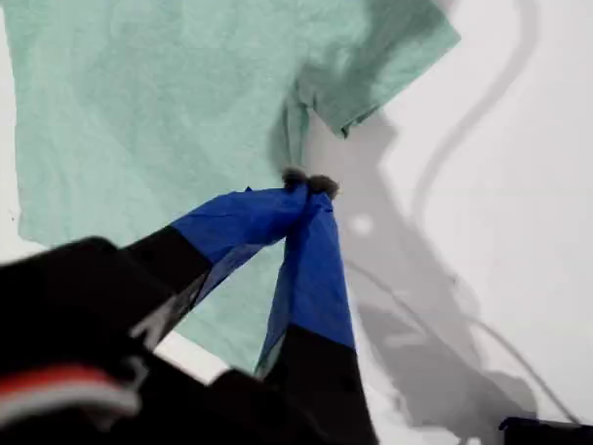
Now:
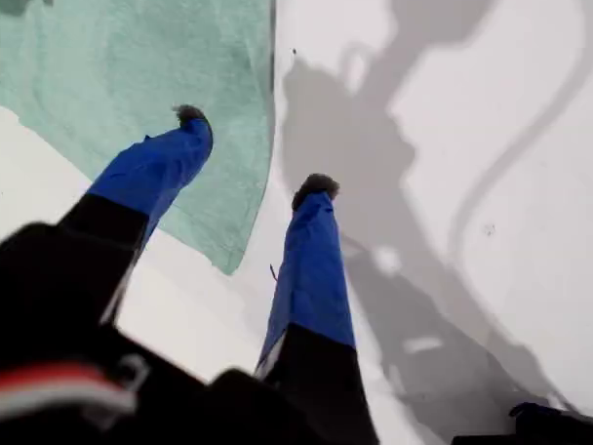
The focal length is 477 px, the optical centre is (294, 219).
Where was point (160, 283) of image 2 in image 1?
[181, 348]
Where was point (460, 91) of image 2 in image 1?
[407, 161]
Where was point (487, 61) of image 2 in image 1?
[422, 137]
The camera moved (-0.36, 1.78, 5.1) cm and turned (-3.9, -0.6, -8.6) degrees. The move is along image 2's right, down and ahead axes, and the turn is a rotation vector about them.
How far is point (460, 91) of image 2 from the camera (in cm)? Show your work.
Match in image 1: (407, 161)
Lens distortion: small
Without the rotation = (407, 161) rotated by (3.9, 0.6, 8.6) degrees = (423, 146)
Shift in y = 146 - 91 = 55 px
Pixels from centre = 146 - 219 = -73 px
Depth = (focal length × move down - pixels from centre × move ahead) / shift = (477 × 1.78 - (-73) × 5.1) / 55 = (849.06 - (-372.3)) / 55 = 1221.36 / 55 = 22.2 cm
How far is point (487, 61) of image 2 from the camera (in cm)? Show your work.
Match in image 1: (422, 137)
Lens distortion: small
Without the rotation = (422, 137) rotated by (3.9, 0.6, 8.6) degrees = (442, 124)
Shift in y = 124 - 61 = 63 px
Pixels from centre = 124 - 219 = -95 px
Depth = (focal length × move down - pixels from centre × move ahead) / shift = (477 × 1.78 - (-95) × 5.1) / 63 = (849.06 - (-484.5)) / 63 = 1333.56 / 63 = 21.2 cm
